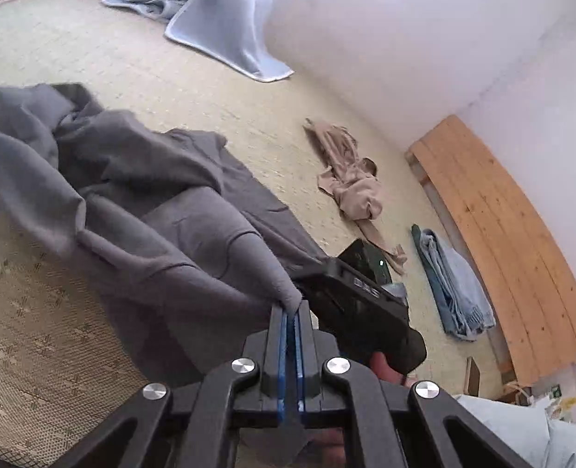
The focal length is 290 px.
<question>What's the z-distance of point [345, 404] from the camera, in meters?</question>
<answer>0.065 meters</answer>
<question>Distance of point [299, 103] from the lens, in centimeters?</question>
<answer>89.4 centimeters</answer>
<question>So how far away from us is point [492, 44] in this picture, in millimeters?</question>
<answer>1096 millimeters</answer>
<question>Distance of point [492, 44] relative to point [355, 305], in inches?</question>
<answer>74.5 inches</answer>
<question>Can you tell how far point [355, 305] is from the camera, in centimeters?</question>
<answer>21.3 centimeters</answer>
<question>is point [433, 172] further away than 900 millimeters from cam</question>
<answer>yep</answer>
